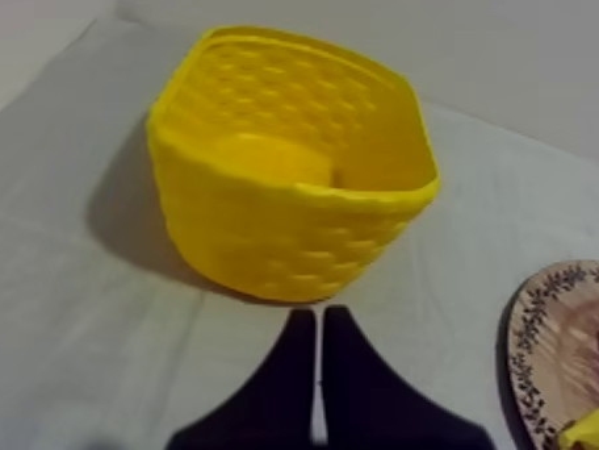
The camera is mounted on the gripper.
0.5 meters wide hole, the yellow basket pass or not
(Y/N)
Y
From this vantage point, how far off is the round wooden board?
0.399 meters
